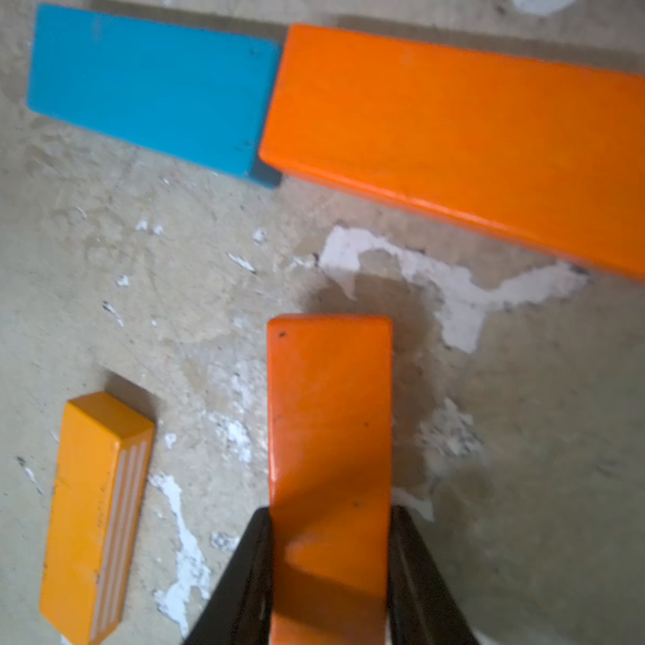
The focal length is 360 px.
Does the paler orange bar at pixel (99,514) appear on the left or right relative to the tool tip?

left

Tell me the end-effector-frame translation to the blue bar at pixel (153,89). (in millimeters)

left by 47, up by 96 and forward by 49

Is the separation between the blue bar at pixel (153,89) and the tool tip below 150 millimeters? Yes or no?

yes

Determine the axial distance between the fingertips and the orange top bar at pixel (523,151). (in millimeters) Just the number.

10

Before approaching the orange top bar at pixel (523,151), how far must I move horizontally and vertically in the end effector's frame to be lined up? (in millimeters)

right by 36 and up by 84

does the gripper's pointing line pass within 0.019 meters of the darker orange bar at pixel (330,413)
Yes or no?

no

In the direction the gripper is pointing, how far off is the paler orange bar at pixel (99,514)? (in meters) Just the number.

0.018

